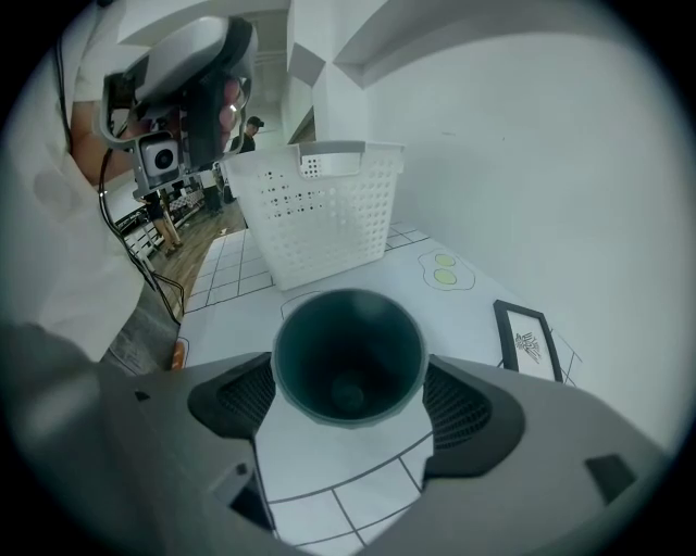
1. I want to know how far the surface at (380,163) is from the camera. (Unit: cm) Just the number.
20.8
2. please estimate depth for the surface at (475,215)
(Unit: cm) Just the number.
32.8
3. camera to the basket at (326,206) distance pls
(Unit: cm) Just the number.
22.2
